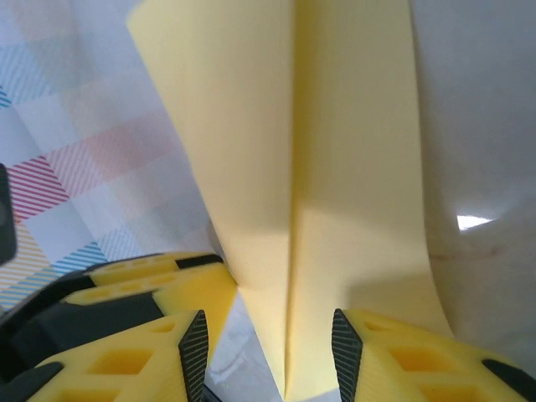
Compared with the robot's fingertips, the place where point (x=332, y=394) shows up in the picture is lower.
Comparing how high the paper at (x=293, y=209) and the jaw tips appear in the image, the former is higher.
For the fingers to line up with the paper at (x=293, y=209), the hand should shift 0.3 in right.
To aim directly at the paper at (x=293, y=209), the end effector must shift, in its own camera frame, up.
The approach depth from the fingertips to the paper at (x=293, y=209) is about 0.8 in.
